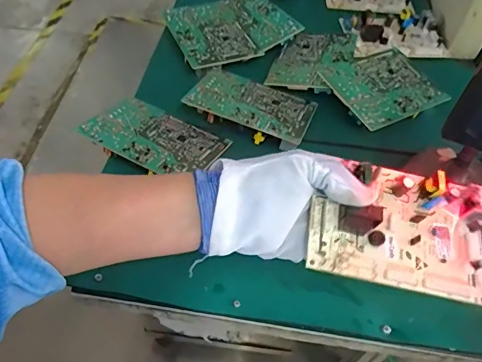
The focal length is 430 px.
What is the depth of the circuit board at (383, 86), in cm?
52.3
